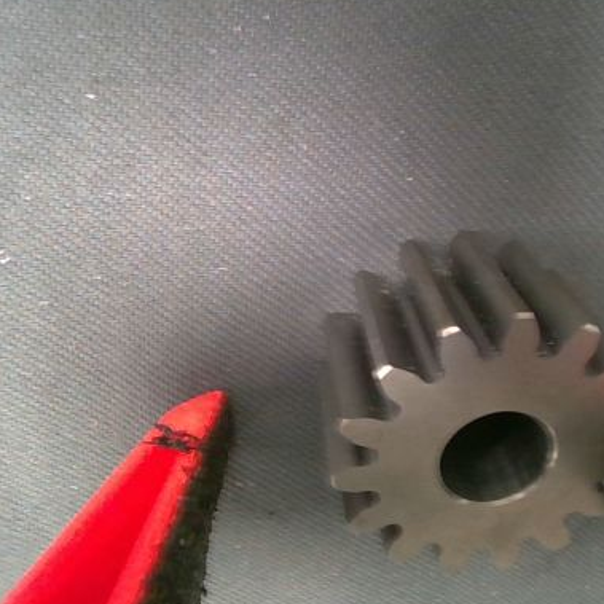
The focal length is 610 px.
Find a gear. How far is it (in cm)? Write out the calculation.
Pixel: (485, 466)
Opposite edges: (476, 234), (496, 563)
Size in pixels = sqrt((496 - 476)**2 + (563 - 234)**2) = 330 px
True size ~ 4.7 cm
Depth = focal length * true size / size in pixels = 610 * 4.7 / 330 = 8.7 cm
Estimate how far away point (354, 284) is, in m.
0.095
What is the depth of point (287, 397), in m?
0.104
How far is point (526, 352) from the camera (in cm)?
7.2
